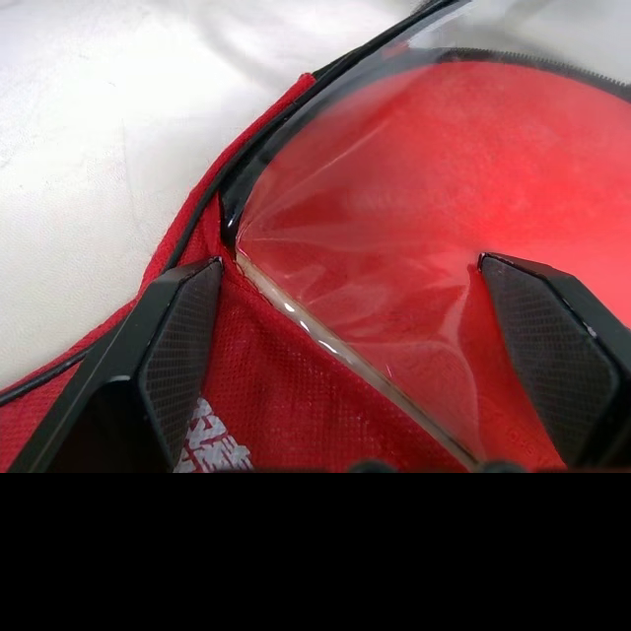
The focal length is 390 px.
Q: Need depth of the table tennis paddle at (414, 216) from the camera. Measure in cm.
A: 11.2
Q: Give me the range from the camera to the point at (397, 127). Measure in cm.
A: 12.3
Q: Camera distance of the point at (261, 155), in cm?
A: 11.5
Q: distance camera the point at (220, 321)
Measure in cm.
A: 9.7
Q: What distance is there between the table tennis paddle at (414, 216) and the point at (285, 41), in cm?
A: 10.7
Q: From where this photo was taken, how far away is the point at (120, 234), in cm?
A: 12.0
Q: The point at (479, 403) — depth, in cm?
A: 8.8
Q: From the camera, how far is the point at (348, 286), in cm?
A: 10.2
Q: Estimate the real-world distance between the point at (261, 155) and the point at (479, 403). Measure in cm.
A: 8.6
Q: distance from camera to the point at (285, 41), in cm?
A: 17.0
